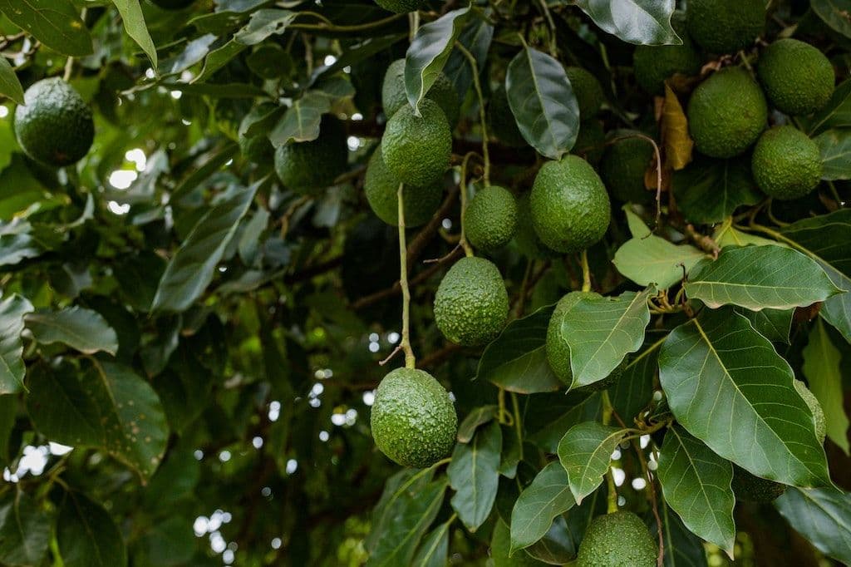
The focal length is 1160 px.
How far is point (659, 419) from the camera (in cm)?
108.6
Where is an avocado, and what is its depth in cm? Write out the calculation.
Position in the image: (413, 418)
Edges: (397, 367), (427, 465)
Size in pixels = sqrt((427 - 397)^2 + (465 - 367)^2) = 102 px
True size: about 9.1 cm
Distance from the camera = focal length * true size / size in pixels = 1160 * 9.1 / 102 = 103.5 cm
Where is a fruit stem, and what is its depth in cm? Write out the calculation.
Position in the image: (405, 290)
Edges: (400, 183), (409, 367)
Size in pixels = sqrt((409 - 400)^2 + (367 - 183)^2) = 184 px
True size: about 17.5 cm
Distance from the camera = focal length * true size / size in pixels = 1160 * 17.5 / 184 = 110.3 cm
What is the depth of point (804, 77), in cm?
122.2
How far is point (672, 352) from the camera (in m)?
1.06
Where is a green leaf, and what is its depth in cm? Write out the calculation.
Position in the image: (740, 399)
Edges: (677, 327), (817, 485)
Size in pixels = sqrt((817 - 677)^2 + (485 - 327)^2) = 211 px
True size: about 18.3 cm
Distance from the camera = focal length * true size / size in pixels = 1160 * 18.3 / 211 = 100.6 cm
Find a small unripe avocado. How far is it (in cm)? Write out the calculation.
Position in the image: (569, 205)
Edges: (564, 155), (574, 251)
Size in pixels = sqrt((574 - 564)^2 + (251 - 155)^2) = 97 px
True size: about 9.2 cm
Distance from the camera = focal length * true size / size in pixels = 1160 * 9.2 / 97 = 110.0 cm
